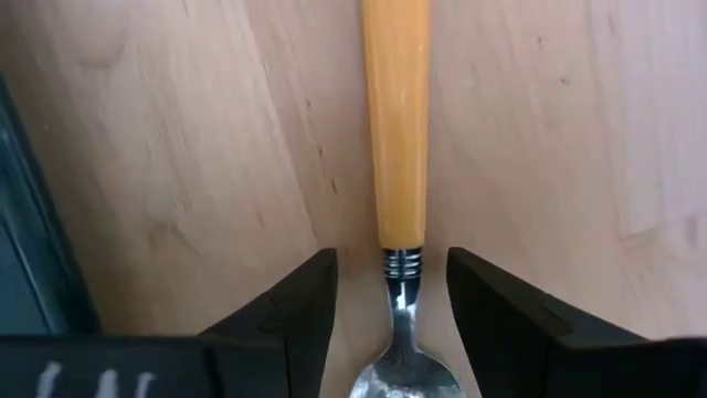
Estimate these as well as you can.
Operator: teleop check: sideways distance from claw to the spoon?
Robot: Just about 0.2 inches to the right.
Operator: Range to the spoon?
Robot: Close to 4.2 inches.
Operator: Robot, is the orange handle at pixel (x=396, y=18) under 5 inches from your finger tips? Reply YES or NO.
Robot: YES
